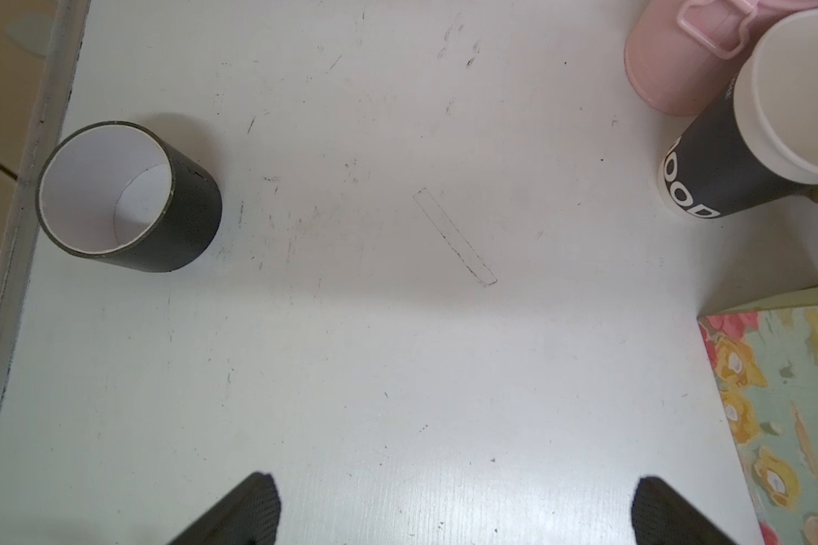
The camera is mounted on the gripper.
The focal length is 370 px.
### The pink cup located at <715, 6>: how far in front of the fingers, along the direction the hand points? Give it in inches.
8.1 inches along the approach axis.

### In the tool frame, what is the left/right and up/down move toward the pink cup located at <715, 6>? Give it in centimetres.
It's 15.9 centimetres right and 13.2 centimetres up in the gripper's frame.

